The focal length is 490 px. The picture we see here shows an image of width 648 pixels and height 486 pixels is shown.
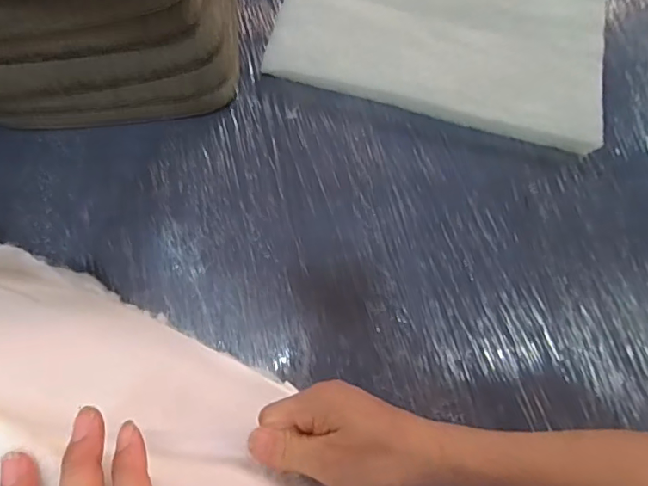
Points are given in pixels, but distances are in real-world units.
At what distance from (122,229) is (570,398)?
0.69 meters

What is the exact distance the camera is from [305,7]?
0.82 metres

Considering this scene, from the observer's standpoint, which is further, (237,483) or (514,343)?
(514,343)

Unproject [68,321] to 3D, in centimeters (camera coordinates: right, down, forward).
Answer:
(-24.4, 7.2, 46.7)

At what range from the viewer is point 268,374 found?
72.2 centimetres

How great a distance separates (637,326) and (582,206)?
18.5 cm

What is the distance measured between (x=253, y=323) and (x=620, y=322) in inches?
20.75

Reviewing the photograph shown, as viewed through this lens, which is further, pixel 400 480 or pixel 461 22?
pixel 461 22

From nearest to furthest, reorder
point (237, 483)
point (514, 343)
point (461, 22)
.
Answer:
point (237, 483) → point (514, 343) → point (461, 22)

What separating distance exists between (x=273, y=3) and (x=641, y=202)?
2.331 ft

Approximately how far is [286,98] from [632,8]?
2.227 ft

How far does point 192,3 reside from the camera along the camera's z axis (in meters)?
0.62

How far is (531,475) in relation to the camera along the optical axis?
1.162ft

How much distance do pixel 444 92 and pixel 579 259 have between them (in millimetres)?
325

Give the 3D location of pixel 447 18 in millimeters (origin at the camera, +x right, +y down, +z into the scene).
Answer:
(219, -405, 854)

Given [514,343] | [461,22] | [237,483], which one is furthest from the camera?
[461,22]

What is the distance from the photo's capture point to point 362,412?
1.209ft

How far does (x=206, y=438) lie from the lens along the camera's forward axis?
37.9 cm

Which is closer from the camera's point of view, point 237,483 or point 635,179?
point 237,483

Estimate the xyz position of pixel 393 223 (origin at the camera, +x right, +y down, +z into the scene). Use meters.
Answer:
(0.106, -0.035, 0.785)

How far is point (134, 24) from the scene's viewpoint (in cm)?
59.3

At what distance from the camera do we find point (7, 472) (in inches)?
10.27

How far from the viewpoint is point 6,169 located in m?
0.78
